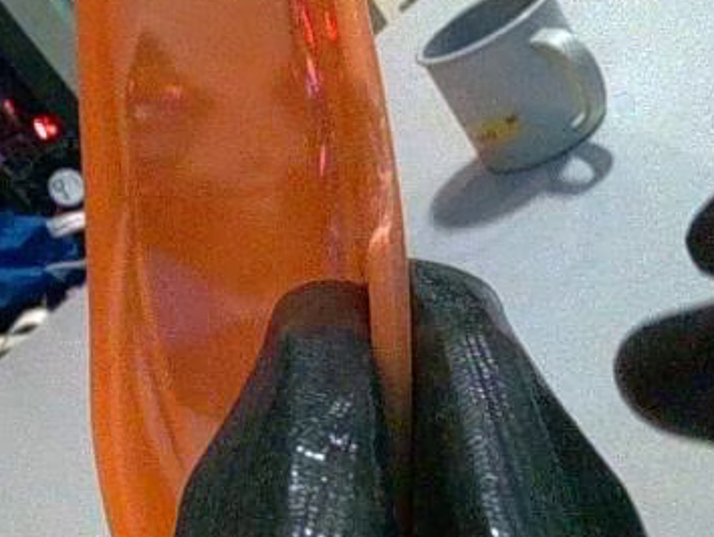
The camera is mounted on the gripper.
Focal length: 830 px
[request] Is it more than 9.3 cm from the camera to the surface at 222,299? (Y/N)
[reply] Y
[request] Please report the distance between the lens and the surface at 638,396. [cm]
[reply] Roughly 13.1 cm
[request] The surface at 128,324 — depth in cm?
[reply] Roughly 19.6 cm
